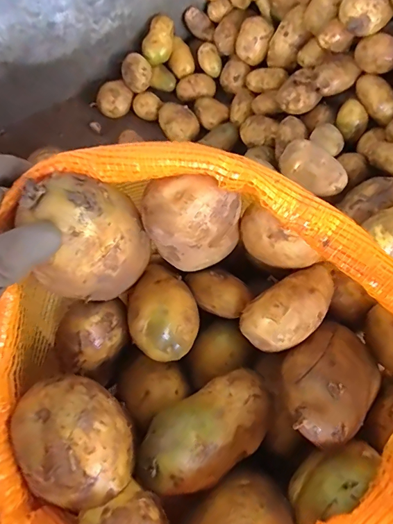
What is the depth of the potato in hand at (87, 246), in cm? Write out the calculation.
Edges: (15, 224), (142, 224)
Real size ≈ 8.9 cm
Size in the image = 142 - 15 = 127 px
Focal length ≈ 390 px
Depth = focal length · real size / size in the image = 390 · 8.9 / 127 = 27.3 cm
